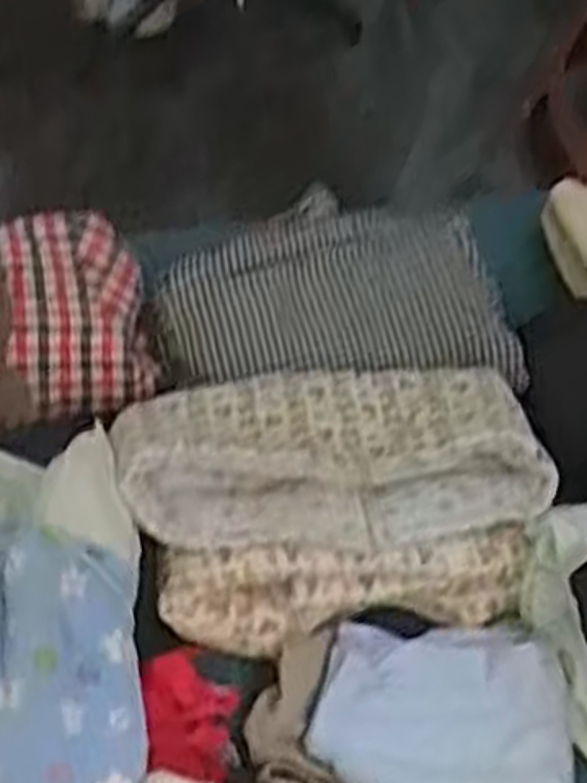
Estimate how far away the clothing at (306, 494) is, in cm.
94.0
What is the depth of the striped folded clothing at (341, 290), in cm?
106.3
